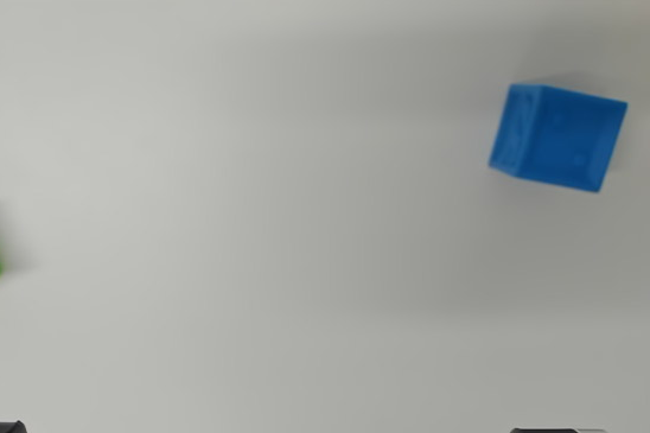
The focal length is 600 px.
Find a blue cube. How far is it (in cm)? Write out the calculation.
Position in the image: (558, 137)
Endpoints: (500, 124), (613, 149)
Size in pixels = √((613 − 500)² + (149 − 124)²) = 116 px
Physical size ≈ 6.9 cm
Depth = focal length × physical size ÷ size in pixels = 600 × 6.9 ÷ 116 = 35.7 cm
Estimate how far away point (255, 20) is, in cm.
38.6
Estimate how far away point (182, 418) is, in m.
0.47
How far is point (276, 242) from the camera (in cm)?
43.0
